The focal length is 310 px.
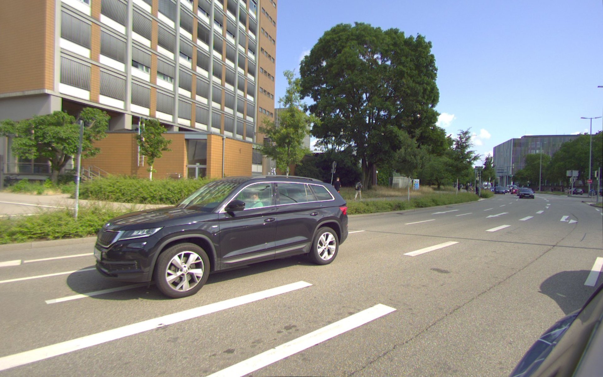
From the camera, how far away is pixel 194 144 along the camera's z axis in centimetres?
2744

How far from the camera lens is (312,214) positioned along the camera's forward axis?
5.74 metres

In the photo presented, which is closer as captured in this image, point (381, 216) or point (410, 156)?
point (381, 216)

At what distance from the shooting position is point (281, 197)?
5.30 metres

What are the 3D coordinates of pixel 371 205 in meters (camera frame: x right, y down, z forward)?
(4.34, 1.17, 18.28)

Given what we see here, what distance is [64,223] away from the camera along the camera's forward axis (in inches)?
320

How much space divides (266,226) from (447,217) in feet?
44.4

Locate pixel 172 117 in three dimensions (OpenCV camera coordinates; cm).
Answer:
(-1508, -792, 3778)

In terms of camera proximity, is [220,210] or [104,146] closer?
[220,210]

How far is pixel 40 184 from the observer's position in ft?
80.2

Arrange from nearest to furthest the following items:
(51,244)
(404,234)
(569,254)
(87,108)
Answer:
1. (569,254)
2. (51,244)
3. (404,234)
4. (87,108)

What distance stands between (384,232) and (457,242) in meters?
2.31

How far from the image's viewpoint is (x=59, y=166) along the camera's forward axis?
24.5 meters

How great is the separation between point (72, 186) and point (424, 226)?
23769 mm

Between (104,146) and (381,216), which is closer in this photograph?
(381,216)

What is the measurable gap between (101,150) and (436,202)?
2879 cm

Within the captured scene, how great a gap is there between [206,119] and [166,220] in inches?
1670

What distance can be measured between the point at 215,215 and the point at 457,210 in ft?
65.9

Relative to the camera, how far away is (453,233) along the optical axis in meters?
10.2

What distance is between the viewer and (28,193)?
2141 cm

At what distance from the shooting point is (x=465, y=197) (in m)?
28.8

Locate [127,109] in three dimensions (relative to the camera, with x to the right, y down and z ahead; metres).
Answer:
(-17.17, -7.28, 31.43)

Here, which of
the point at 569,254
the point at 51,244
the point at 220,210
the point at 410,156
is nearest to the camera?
the point at 220,210
